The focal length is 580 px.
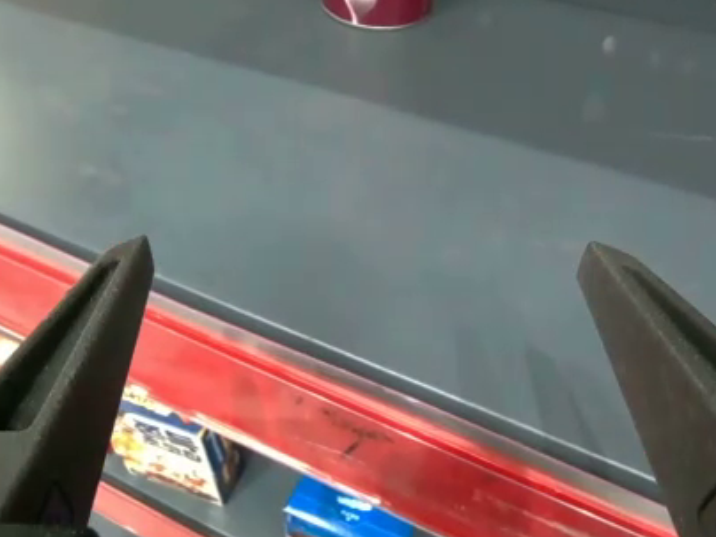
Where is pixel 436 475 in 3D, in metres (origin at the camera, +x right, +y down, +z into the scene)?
(0.026, 0.069, 0.193)

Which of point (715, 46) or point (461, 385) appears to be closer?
point (461, 385)

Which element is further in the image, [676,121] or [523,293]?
[676,121]

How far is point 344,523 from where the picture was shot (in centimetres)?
41.0

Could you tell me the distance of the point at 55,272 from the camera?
21.6 cm

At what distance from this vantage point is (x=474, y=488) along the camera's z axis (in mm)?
190

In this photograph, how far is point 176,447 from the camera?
1.503 feet

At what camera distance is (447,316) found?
0.212 meters

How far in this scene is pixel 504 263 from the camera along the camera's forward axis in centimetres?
22.9

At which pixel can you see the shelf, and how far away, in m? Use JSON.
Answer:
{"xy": [475, 188], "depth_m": 0.254}

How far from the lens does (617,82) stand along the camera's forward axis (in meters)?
0.309

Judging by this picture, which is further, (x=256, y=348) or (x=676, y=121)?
(x=676, y=121)

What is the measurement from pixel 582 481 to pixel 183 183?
189 millimetres

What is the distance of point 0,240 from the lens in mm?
218

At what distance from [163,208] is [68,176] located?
0.048m

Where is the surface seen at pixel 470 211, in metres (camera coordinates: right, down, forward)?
(0.047, -0.024, 0.246)

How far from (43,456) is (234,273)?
0.147m

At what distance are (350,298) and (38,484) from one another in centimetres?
14.9
